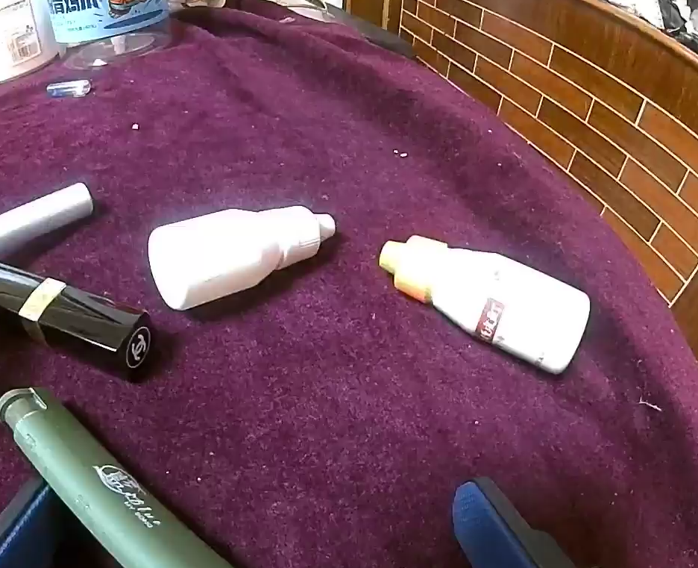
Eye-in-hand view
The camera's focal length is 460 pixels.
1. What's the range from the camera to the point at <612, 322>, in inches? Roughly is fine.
6 inches
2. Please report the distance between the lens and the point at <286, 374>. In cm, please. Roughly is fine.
13 centimeters
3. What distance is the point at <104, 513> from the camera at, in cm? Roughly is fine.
8 centimeters
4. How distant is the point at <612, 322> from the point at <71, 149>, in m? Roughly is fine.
0.26 meters
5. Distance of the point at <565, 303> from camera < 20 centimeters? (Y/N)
Y
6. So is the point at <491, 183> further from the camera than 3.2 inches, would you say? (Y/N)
Y
